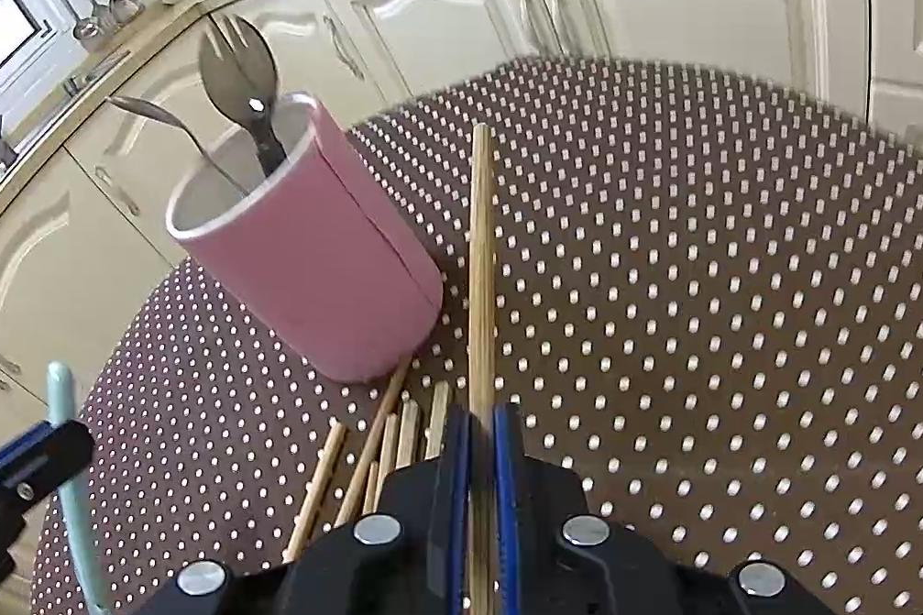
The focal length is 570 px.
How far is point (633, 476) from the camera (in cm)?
18.4
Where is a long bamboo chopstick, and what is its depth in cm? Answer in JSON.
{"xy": [479, 295], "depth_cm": 14.5}
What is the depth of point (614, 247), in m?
0.25
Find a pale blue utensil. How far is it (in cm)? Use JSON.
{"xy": [93, 580], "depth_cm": 15.6}
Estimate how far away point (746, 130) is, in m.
0.27
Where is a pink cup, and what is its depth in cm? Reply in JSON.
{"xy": [312, 249], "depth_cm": 20.5}
